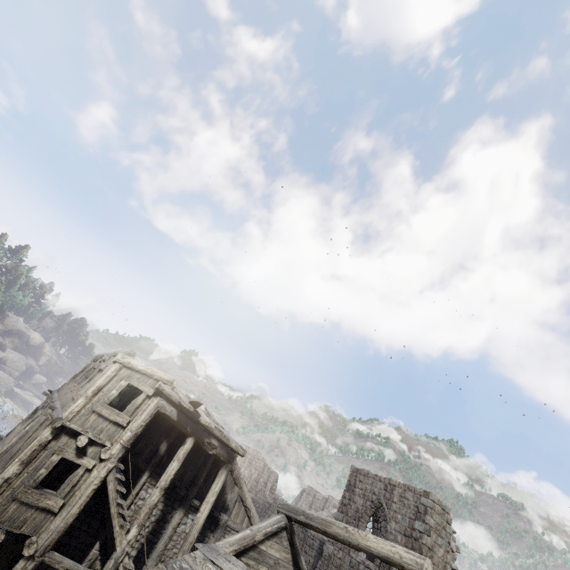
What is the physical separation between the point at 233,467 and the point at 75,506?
7.42m

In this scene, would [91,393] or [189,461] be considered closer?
[91,393]

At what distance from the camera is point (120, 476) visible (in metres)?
10.2

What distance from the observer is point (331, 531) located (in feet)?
27.1

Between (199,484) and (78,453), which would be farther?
(199,484)

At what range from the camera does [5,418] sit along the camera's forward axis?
36.8m

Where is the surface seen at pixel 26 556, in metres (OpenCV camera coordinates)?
(-7.68, 8.05, 8.46)

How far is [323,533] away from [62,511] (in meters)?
8.30

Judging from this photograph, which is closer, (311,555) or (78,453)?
(78,453)

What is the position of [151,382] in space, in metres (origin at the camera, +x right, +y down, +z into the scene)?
(-5.46, 4.00, 11.69)

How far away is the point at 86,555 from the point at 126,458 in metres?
3.21

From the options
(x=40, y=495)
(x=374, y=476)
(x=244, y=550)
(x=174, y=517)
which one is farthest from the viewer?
(x=374, y=476)

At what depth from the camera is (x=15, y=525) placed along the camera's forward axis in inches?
336

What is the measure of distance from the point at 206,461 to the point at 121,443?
5311 millimetres

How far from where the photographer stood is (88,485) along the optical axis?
31.5 feet

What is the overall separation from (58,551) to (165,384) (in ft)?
21.7

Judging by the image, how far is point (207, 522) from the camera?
13.8m

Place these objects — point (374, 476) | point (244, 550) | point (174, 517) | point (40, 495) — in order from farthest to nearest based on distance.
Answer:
point (374, 476)
point (174, 517)
point (40, 495)
point (244, 550)

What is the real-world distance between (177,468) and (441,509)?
1446 centimetres

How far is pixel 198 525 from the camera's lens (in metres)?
11.5

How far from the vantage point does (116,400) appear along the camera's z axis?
1617cm

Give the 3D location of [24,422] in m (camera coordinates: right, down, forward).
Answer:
(-13.33, 7.04, 14.58)

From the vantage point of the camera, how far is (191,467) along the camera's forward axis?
13.8 m
